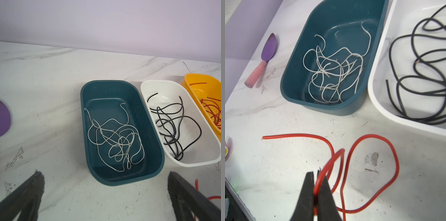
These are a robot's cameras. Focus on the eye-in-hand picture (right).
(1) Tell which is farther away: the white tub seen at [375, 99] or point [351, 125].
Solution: point [351, 125]
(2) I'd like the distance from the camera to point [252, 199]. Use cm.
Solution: roughly 23.4 cm
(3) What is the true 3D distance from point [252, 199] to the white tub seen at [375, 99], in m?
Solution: roughly 0.294 m
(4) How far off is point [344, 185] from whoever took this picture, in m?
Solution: roughly 0.197 m
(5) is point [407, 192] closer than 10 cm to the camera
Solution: no
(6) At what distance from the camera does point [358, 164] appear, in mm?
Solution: roughly 202 mm
